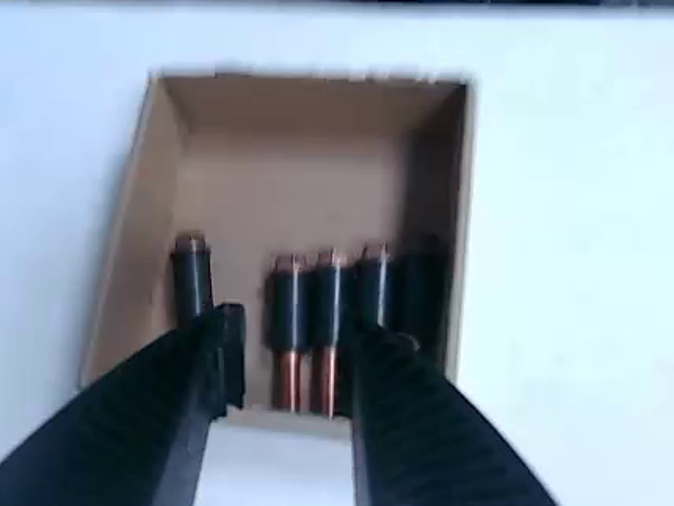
Which is the more faraway one, pixel x=655, y=431 or pixel x=28, y=143? Return JSON. -> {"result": "pixel x=28, y=143"}
distance from camera to pixel x=3, y=383 in cm? Round it. Return JSON. -> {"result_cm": 34}
How far would I have to move to get from pixel x=28, y=143 to pixel x=234, y=184 in a straight line in cm? Round it. Return JSON. -> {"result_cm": 13}
Do you think pixel x=464, y=332 or pixel x=97, y=126 is closer to the camera? Return JSON. -> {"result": "pixel x=464, y=332"}
I'm checking: pixel x=79, y=179 further than 80 cm from the camera? Return JSON. -> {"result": false}
What's the distance from my viewpoint to pixel x=234, y=184 in cm? Round it. Return JSON. -> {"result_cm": 36}
Give the 3D distance separating pixel x=3, y=383 and pixel x=655, y=431. [cm] Round it. Return JSON. -> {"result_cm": 30}
